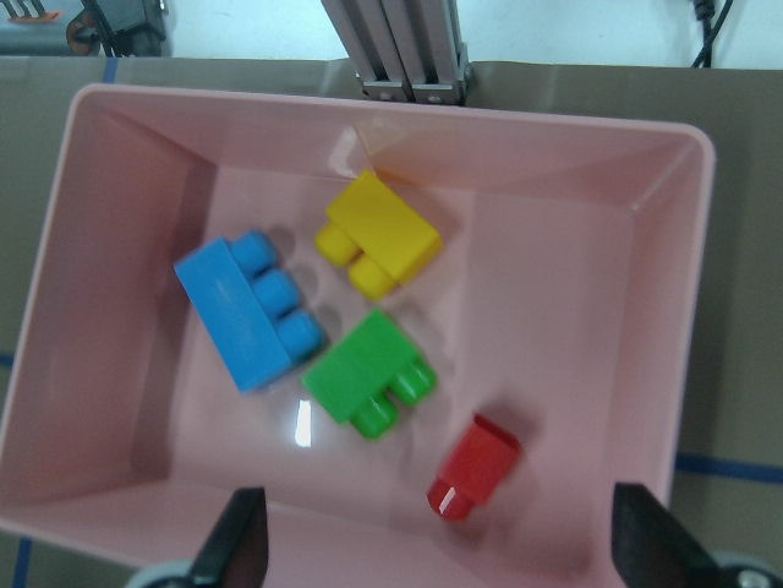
In a straight line, how far is the yellow block at pixel <373, 227> from the fingertips? A rough figure will do.
Answer:
200 millimeters
What lateral offset do the fingertips have to make up to be aligned with the green block at pixel <376, 360>? A rough figure will do.
Answer:
23 millimeters left
which way in the cam pic up or down so the jaws face the blue block at pixel <246, 300>
Answer:
up
Tell me the sideways distance I'd have to cover to line up with the blue block at pixel <246, 300>. A rough figure will do.
Answer:
101 millimeters left
how far is the hand from the red block at pixel <485, 456> at the finger tips
A rough figure will do.
Answer:
168 millimeters
How far must you still advance to be level with the blue block at pixel <246, 300>? A rough figure will do.
Answer:
187 millimeters
What's the approach-axis offset to the green block at pixel <376, 360> from the fingertips? A rough figure will do.
Answer:
167 millimeters
